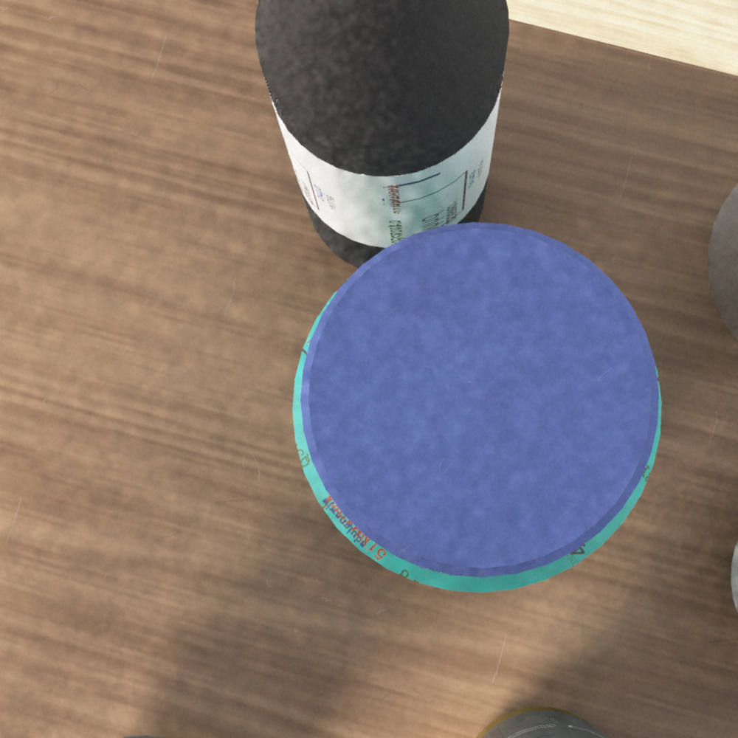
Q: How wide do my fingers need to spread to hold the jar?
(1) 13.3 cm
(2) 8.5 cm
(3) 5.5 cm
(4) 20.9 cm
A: 2
